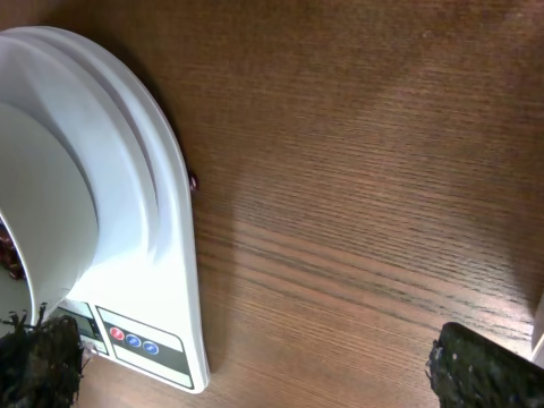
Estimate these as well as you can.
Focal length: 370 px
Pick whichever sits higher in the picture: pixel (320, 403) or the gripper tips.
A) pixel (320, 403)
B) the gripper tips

B) the gripper tips

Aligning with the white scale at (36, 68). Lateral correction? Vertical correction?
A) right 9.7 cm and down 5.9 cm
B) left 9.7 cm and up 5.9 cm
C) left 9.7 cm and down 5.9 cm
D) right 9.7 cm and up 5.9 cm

B) left 9.7 cm and up 5.9 cm

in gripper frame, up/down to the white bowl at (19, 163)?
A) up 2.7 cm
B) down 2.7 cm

A) up 2.7 cm

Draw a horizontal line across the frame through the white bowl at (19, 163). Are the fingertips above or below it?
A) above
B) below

B) below

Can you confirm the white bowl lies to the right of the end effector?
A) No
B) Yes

A) No

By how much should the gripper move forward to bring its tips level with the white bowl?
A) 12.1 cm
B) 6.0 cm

B) 6.0 cm

